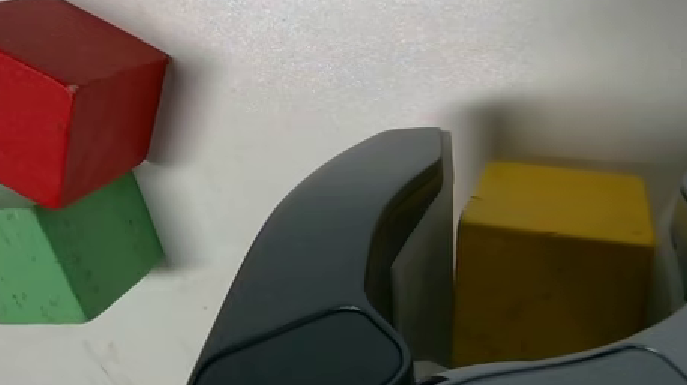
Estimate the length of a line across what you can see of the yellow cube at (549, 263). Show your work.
Physical size ≈ 3.8 cm
Endpoints: (458, 263), (653, 263)
Size in pixels = 653 - 458 = 195 px
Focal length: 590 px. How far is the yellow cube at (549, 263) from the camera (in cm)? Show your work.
Depth = focal length × physical size / size in pixels = 590 × 3.8 / 195 = 11.5 cm
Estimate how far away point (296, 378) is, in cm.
6.8
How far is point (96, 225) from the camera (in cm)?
18.5
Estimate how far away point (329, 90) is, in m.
0.173
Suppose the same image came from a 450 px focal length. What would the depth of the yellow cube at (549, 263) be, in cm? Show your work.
Depth = focal length × physical size / size in pixels = 450 × 3.8 / 195 = 8.8 cm
